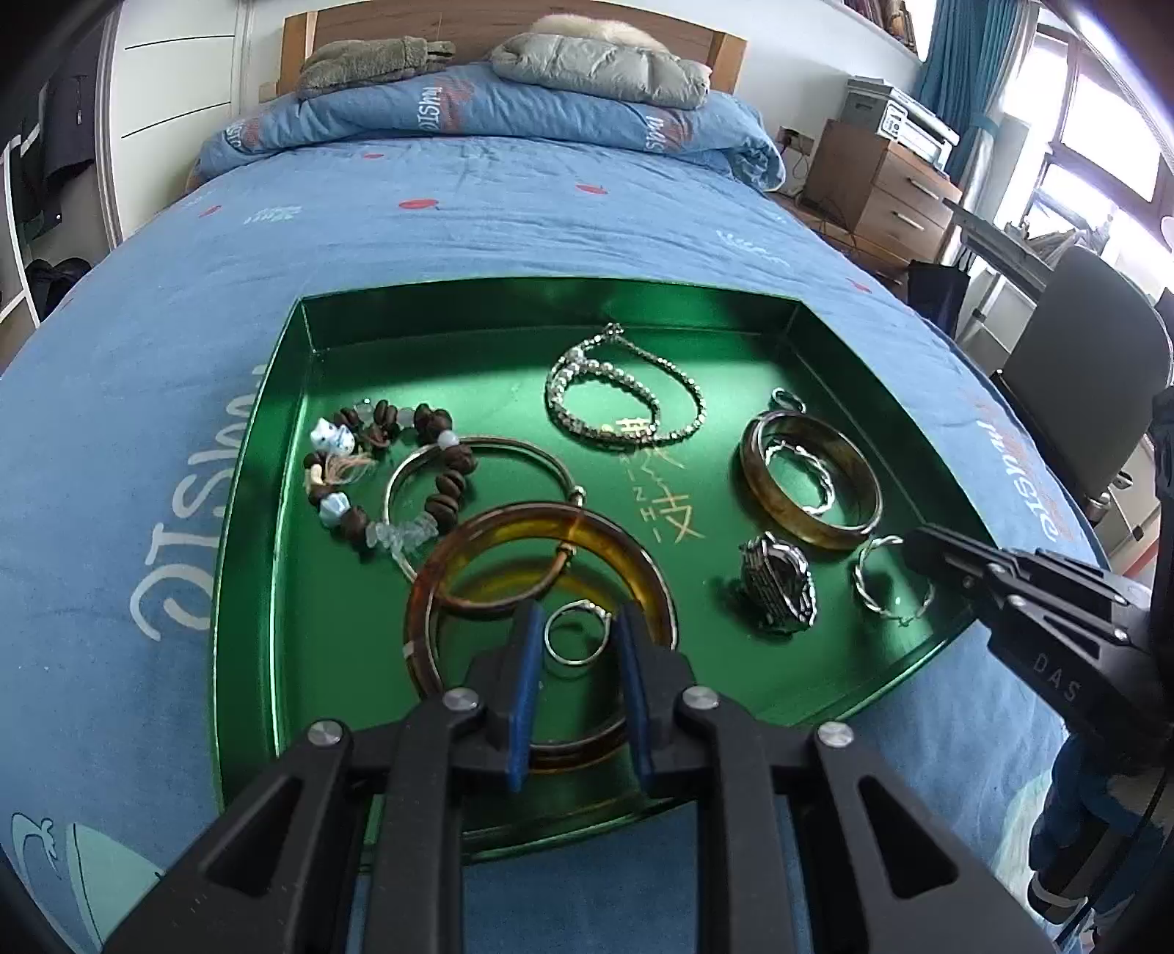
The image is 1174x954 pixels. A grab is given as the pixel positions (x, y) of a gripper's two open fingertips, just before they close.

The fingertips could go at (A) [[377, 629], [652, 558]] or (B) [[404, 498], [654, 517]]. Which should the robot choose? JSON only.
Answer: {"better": "A", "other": "slips"}

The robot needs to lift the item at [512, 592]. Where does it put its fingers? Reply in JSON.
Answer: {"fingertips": [[391, 594], [672, 592]]}

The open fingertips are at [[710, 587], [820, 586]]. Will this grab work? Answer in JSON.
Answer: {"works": true}

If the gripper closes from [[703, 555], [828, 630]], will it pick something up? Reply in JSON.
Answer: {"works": true}

